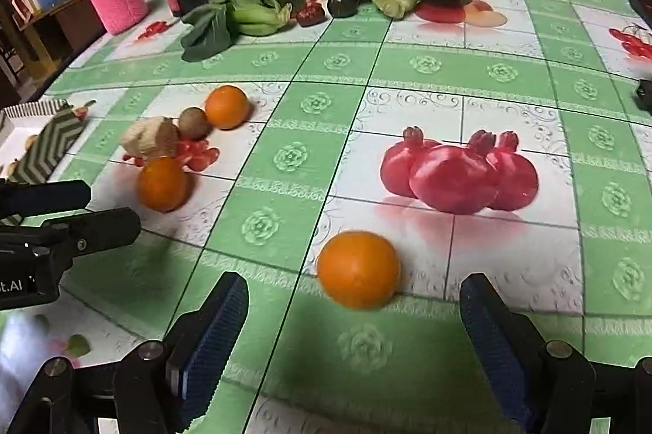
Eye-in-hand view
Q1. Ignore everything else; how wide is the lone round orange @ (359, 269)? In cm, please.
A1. 3.4cm

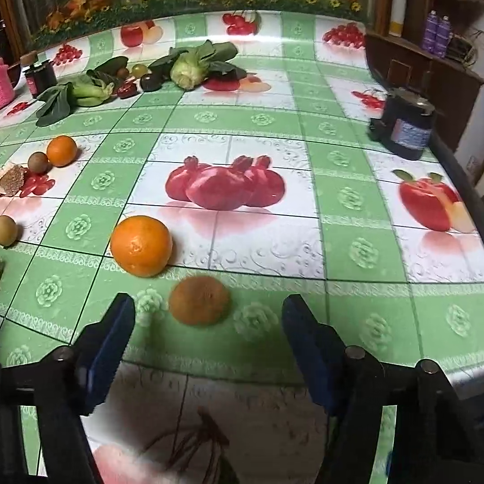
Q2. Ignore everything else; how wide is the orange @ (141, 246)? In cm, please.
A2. 3.4cm

